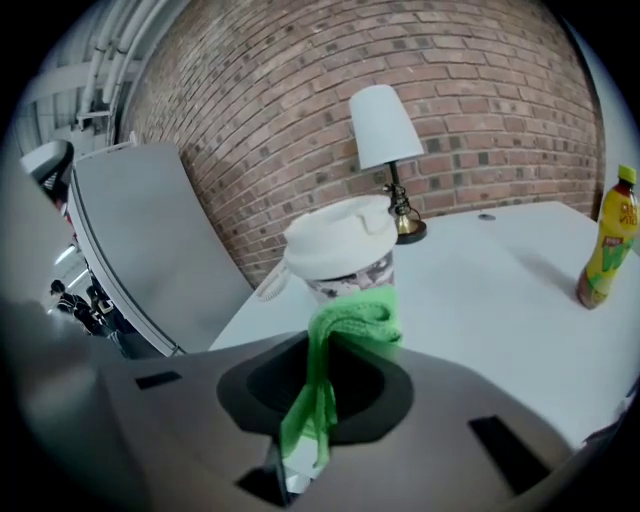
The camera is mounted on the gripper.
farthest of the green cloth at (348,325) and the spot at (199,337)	the spot at (199,337)
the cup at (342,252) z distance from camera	0.083 m
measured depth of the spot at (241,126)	0.440 m
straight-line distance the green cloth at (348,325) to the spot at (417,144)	0.373 m
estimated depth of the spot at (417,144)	0.248 m
